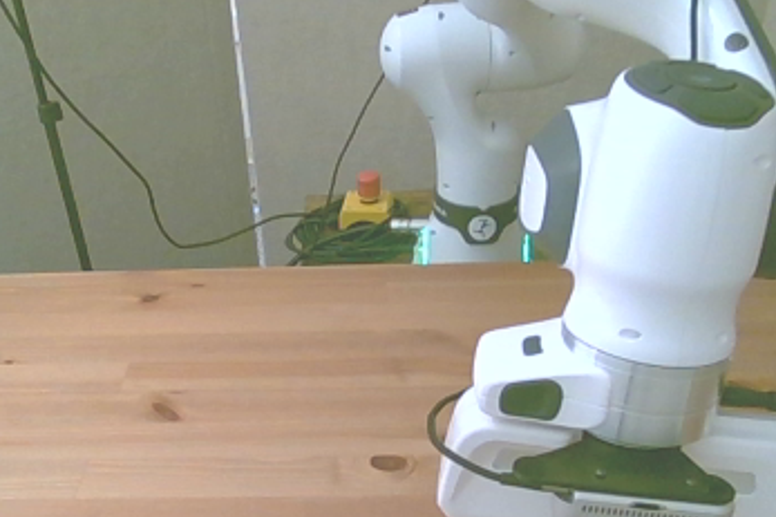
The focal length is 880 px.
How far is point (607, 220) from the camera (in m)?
0.414
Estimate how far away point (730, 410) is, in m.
0.471
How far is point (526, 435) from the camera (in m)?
0.472
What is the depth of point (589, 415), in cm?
44.4
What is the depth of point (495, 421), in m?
0.467
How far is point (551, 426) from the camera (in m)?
0.462
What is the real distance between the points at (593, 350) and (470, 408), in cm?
7.6
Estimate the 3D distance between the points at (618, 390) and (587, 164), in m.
0.115
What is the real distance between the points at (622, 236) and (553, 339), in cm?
8.3
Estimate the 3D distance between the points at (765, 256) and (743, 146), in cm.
13.4
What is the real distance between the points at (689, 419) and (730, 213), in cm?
10.7
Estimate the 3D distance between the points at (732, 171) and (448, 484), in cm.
22.2
